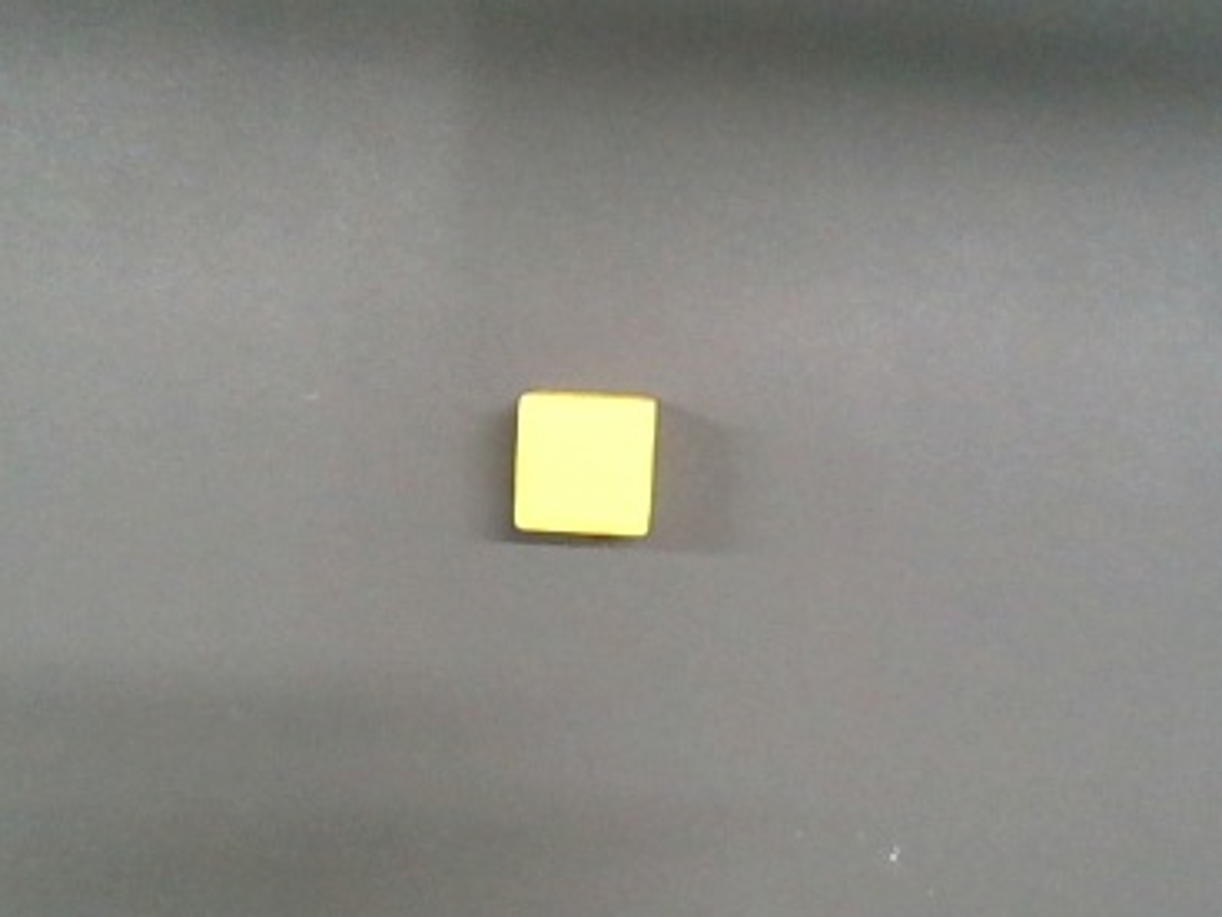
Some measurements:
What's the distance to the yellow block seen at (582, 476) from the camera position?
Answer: Roughly 0.483 m
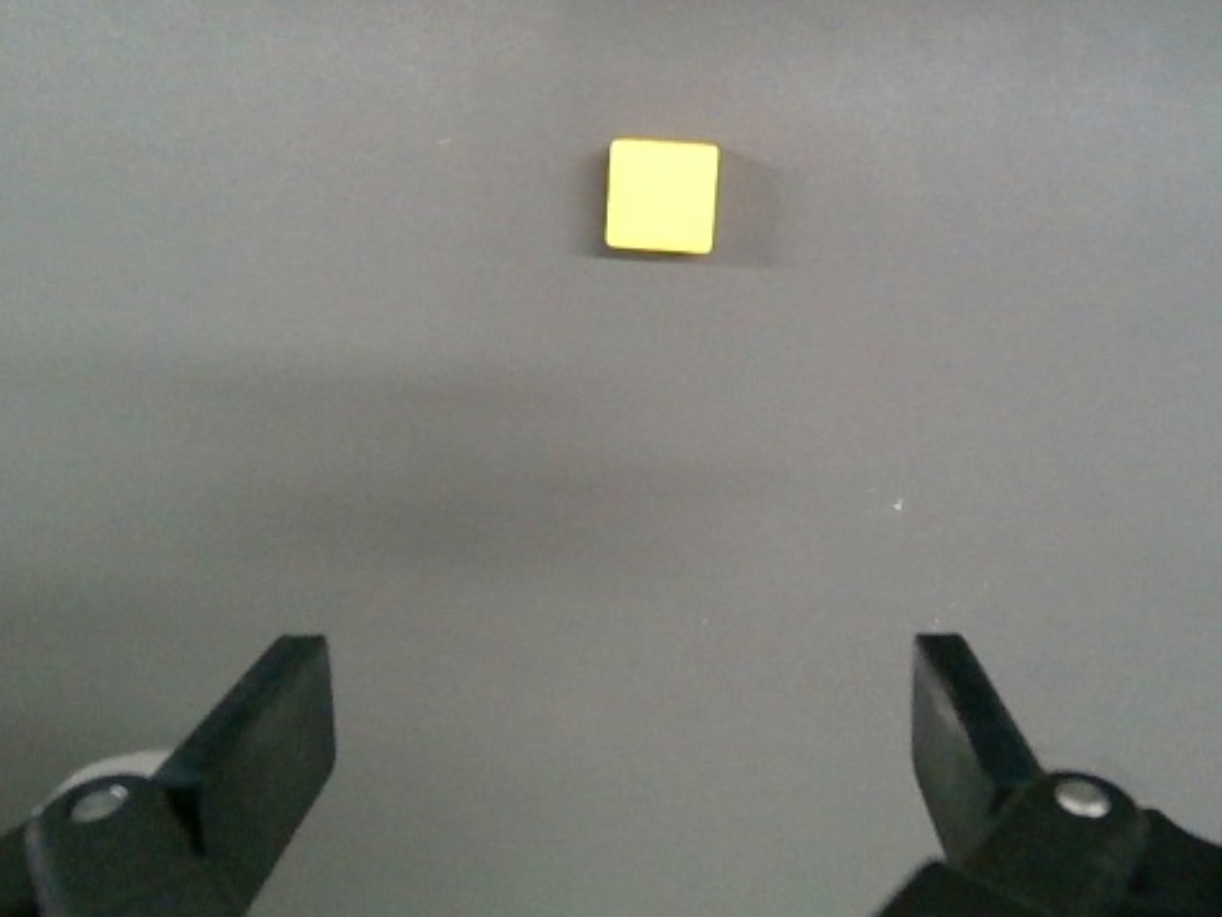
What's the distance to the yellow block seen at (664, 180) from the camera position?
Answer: Roughly 0.470 m
